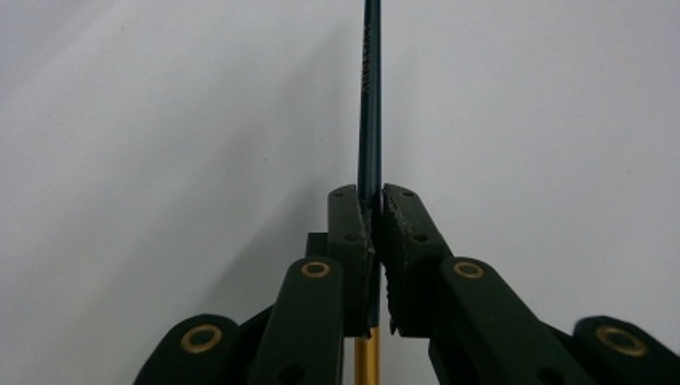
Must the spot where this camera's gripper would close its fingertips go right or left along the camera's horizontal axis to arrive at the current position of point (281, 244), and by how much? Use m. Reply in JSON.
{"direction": "left", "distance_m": 0.032}

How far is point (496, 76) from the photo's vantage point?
15.3 centimetres

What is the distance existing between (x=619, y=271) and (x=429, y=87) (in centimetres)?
10.8

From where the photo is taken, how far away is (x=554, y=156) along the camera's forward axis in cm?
14.7

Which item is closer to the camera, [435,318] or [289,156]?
[435,318]

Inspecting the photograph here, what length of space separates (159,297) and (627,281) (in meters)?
0.180

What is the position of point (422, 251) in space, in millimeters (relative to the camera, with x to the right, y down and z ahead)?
(17, 12, 73)

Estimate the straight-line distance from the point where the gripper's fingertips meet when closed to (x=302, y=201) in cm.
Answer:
3.2

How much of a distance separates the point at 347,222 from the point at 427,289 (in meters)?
0.023

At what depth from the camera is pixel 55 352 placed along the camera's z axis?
4.57 inches

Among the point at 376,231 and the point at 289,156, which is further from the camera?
the point at 289,156

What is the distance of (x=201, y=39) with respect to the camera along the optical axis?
0.477ft

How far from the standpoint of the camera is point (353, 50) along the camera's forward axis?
0.150 metres

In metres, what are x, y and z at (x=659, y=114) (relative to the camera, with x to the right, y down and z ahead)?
(0.144, -0.035, 0.156)

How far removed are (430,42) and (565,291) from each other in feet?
0.384

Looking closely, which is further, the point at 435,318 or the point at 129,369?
the point at 129,369

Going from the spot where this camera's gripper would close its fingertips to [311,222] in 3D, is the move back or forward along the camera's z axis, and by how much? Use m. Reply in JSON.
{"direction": "forward", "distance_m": 0.019}

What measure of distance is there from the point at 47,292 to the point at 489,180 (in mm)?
169

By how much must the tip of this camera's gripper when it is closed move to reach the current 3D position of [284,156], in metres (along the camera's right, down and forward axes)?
(-0.031, -0.022, 0.024)

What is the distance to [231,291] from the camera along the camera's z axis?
125 mm

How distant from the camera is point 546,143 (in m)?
0.148

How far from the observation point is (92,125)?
0.440 ft

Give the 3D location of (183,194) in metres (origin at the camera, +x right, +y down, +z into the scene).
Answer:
(-0.059, 0.001, 0.131)

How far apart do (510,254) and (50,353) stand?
0.168 meters

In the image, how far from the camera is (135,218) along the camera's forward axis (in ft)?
0.419

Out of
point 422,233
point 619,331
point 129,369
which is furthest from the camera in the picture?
point 129,369

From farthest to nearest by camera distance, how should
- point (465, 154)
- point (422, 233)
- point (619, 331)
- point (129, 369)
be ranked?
point (465, 154) → point (129, 369) → point (422, 233) → point (619, 331)
